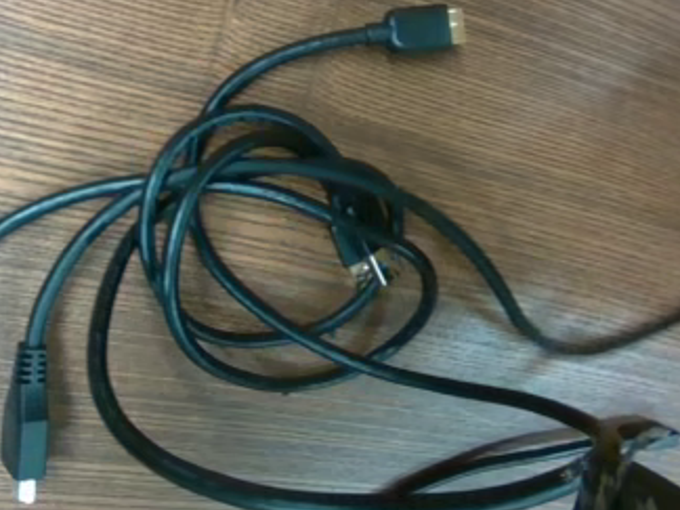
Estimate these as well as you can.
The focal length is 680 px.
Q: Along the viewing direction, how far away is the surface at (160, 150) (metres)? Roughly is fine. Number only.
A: 0.22
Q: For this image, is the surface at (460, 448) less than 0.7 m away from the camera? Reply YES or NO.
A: YES
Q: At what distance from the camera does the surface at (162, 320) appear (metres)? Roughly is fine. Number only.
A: 0.24
